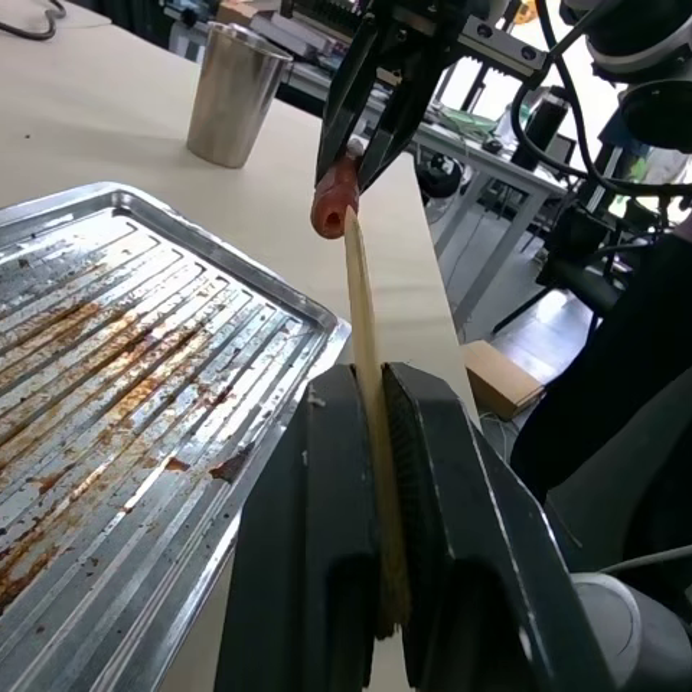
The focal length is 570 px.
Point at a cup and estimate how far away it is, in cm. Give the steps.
Location: (235, 95)
Edge pixels: (199, 158), (255, 33)
Apparent size = √((255 - 199)² + (158 - 33)²) = 137 px
True size ≈ 10.4 cm
Distance = focal length × true size / apparent size = 570 × 10.4 / 137 = 43.3 cm
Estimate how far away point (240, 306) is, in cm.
27.3
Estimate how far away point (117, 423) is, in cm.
18.6
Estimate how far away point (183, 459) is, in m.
0.184
